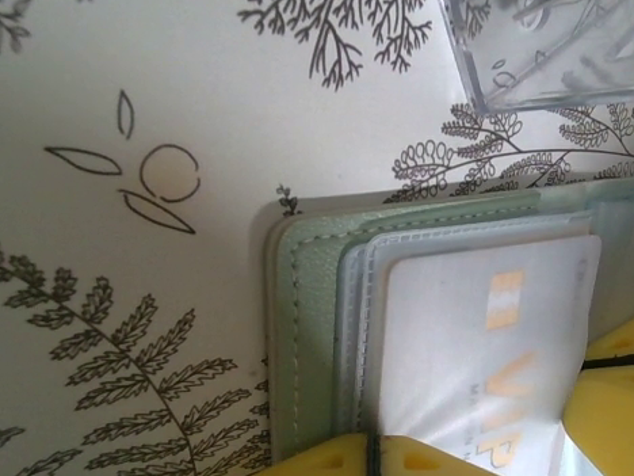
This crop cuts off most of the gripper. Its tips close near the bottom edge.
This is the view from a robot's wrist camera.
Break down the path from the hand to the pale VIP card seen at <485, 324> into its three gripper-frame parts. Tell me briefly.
Should be 2.1 cm right, 1.9 cm up and 1.5 cm forward.
